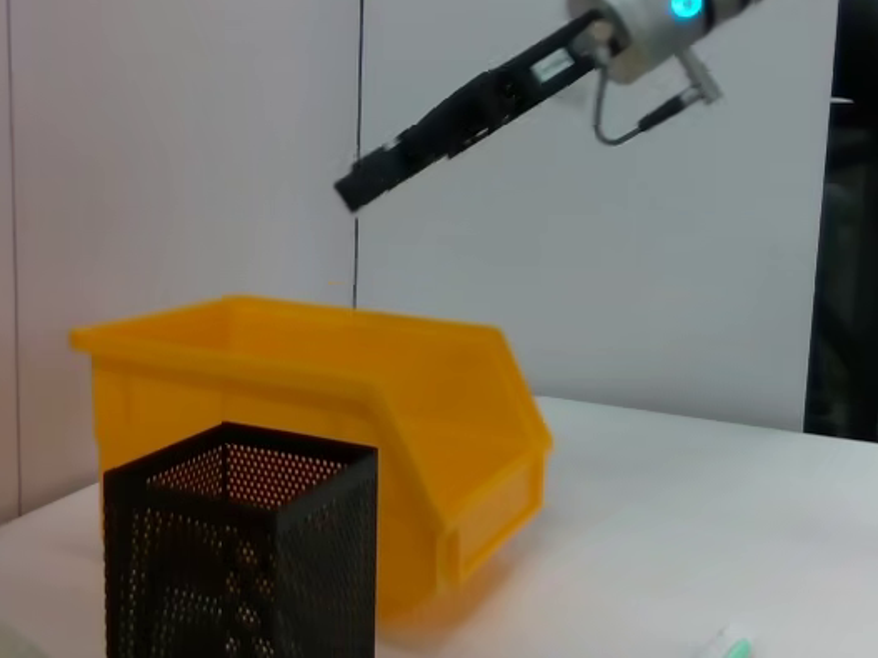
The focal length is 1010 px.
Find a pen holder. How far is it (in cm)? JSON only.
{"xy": [240, 528], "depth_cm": 32.2}
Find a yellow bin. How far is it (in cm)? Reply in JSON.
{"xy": [432, 392], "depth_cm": 56.8}
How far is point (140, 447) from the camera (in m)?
0.514
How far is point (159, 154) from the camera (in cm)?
68.0
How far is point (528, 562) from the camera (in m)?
0.544
